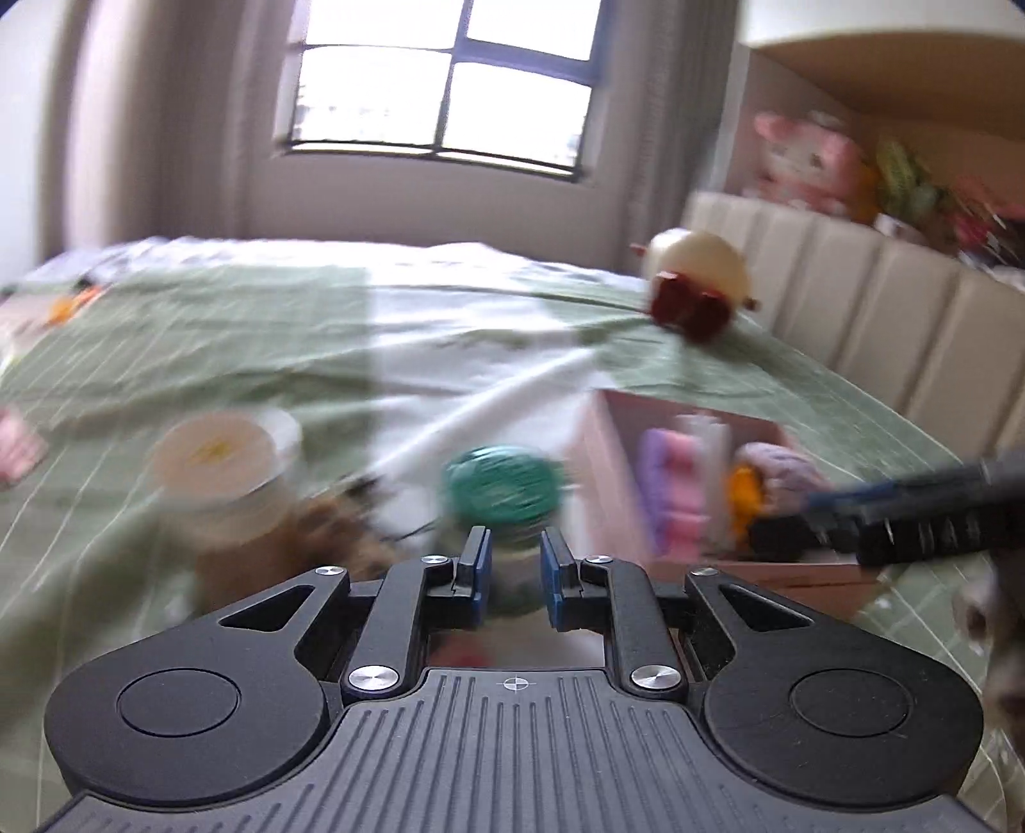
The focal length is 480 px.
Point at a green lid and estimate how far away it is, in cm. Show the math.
Position in the image: (500, 487)
Edge pixels: (446, 493), (558, 481)
Span in pixels = sqrt((558 - 446)**2 + (493 - 481)**2) = 113 px
Actual span ~ 6.0 cm
Distance = focal length * actual span / span in pixels = 480 * 6.0 / 113 = 25.5 cm
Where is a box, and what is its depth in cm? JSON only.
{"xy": [838, 588], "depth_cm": 24.9}
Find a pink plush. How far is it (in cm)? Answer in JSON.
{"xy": [813, 166], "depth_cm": 103.9}
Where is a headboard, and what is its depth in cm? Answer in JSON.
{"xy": [905, 319], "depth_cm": 60.9}
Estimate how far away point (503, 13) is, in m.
1.585
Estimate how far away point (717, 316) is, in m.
0.821
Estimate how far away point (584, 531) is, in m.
0.329
